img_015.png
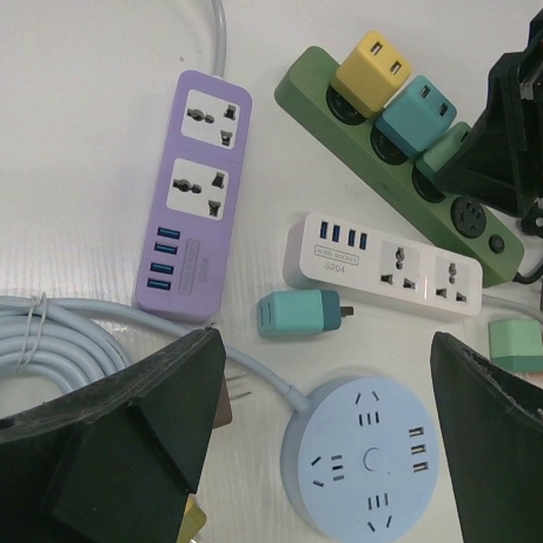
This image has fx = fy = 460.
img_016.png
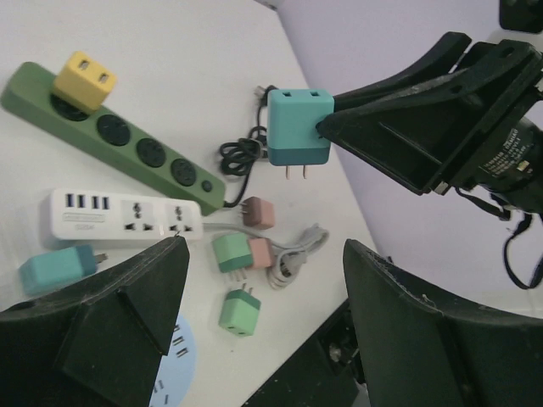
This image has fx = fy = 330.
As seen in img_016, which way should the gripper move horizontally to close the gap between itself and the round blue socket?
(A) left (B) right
A
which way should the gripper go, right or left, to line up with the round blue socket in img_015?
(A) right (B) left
A
